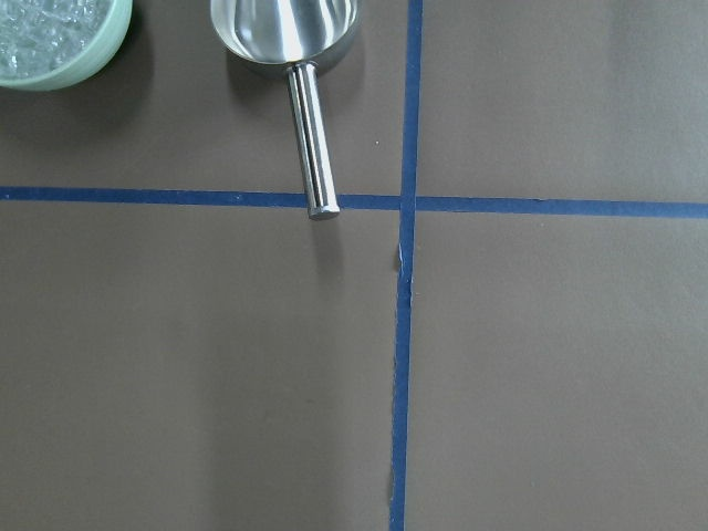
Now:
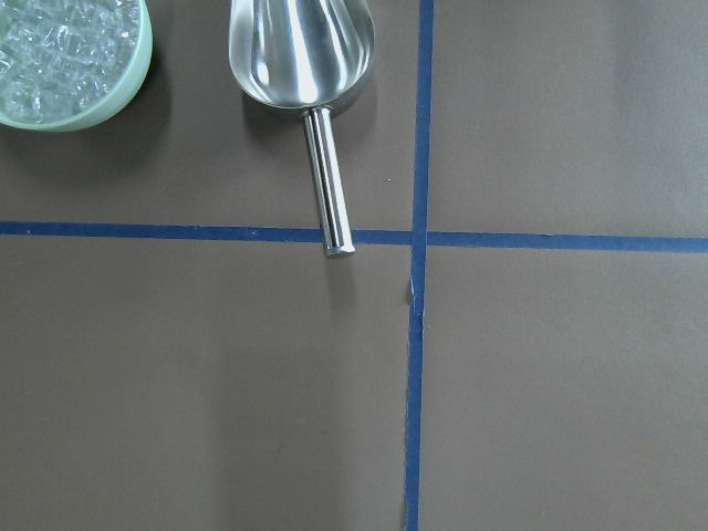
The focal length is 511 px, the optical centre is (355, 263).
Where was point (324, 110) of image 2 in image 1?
[309, 65]
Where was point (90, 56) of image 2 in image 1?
[68, 13]
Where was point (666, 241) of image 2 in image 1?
[661, 206]
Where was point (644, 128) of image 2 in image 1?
[640, 90]
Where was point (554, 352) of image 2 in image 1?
[545, 319]
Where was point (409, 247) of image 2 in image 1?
[398, 212]
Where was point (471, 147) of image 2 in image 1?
[462, 109]
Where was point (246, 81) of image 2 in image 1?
[228, 37]
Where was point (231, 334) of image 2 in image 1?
[215, 301]
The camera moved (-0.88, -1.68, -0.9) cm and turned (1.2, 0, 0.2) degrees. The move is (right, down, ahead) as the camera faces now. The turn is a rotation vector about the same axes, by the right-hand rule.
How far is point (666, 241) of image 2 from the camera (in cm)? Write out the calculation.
Same point in image 1: (661, 206)
Lens distortion: small
Without the rotation = (661, 206) rotated by (-1.2, 0, -0.2) degrees = (660, 216)
Disparity in y = 216 - 241 = -25 px
Pixels from centre = 216 - 263 = -47 px
Depth = (focal length * move down - pixels from centre * move ahead) / disparity = (511 * (-1.68) - (-47) * (-0.9)) / (-25) = (-858.48 - 42.3) / (-25) = -900.78 / (-25) = 36.0 cm
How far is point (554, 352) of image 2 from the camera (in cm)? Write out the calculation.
Same point in image 1: (545, 319)
Lens distortion: small
Without the rotation = (545, 319) rotated by (-1.2, 0, -0.2) degrees = (546, 329)
Disparity in y = 329 - 352 = -23 px
Pixels from centre = 329 - 263 = 66 px
Depth = (focal length * move down - pixels from centre * move ahead) / disparity = (511 * (-1.68) - 66 * (-0.9)) / (-23) = (-858.48 - (-59.4)) / (-23) = -799.08 / (-23) = 34.7 cm
